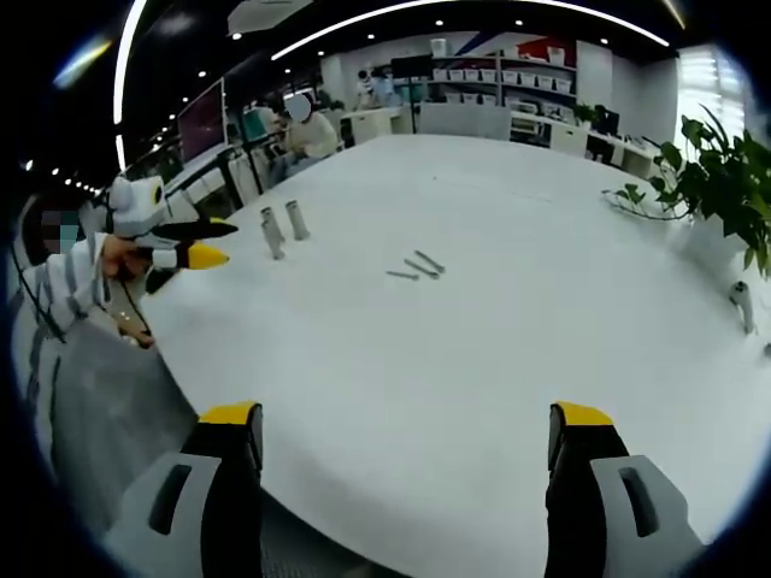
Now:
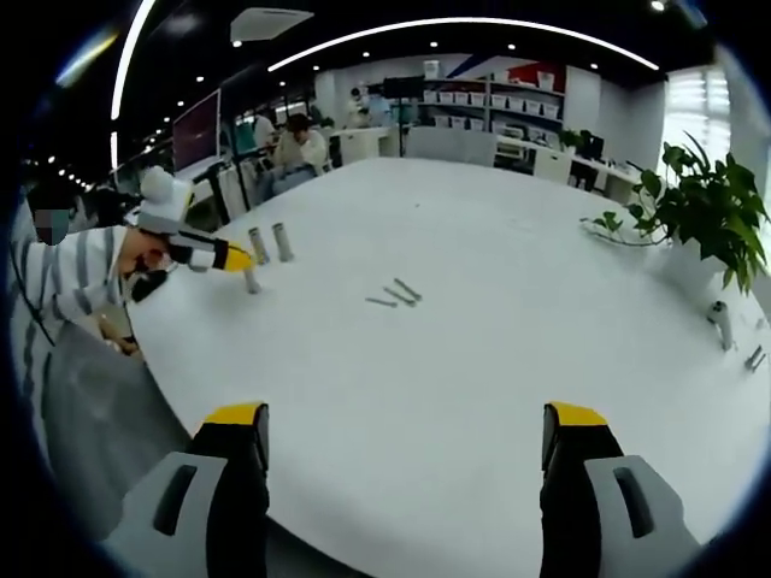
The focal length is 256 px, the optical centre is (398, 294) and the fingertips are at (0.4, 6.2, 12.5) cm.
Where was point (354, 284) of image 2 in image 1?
[372, 260]
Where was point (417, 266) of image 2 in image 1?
[436, 237]
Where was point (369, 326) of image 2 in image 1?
[389, 301]
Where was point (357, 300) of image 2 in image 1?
[375, 275]
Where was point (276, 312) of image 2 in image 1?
[292, 292]
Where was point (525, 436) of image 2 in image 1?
[537, 422]
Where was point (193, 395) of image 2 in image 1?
[208, 384]
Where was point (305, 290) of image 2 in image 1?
[322, 267]
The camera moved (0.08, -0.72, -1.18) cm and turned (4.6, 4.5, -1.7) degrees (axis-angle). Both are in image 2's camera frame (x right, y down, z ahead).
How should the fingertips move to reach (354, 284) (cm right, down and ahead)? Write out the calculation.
Match in image 1: (372, 260)
Lens distortion: small
Without the rotation = (372, 260) rotated by (-4.6, -4.5, 1.7) degrees = (352, 279)
Shift in y = 279 - 284 = -5 px, too small to triangulate
Depth by eye ≈ 34.7 cm
Right of the camera = (x - centre x) × depth / focal length = (354 - 398) × 34.7 / 256 = -6.0 cm
Down from the camera = (y - centre y) × depth / focal length = (284 - 294) × 34.7 / 256 = -1.4 cm
From the fingertips = (right, down, depth) - fingertips = (-6.0, -1.4, 34.7) - (0.4, 6.2, 12.5) = (-6.4, -7.6, 22.2) cm
Between the fingers? no
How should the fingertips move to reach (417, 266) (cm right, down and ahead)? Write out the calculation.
Match in image 1: (436, 237)
Lens distortion: small
Without the rotation = (436, 237) rotated by (-4.6, -4.5, 1.7) degrees = (417, 259)
Shift in y = 259 - 266 = -7 px, too small to triangulate
Depth by eye ≈ 37.4 cm
Right of the camera = (x - centre x) × depth / focal length = (417 - 398) × 37.4 / 256 = 2.8 cm
Down from the camera = (y - centre y) × depth / focal length = (266 - 294) × 37.4 / 256 = -4.1 cm
From the fingertips = (right, down, depth) - fingertips = (2.8, -4.1, 37.4) - (0.4, 6.2, 12.5) = (2.4, -10.3, 24.9) cm
Between the fingers? no
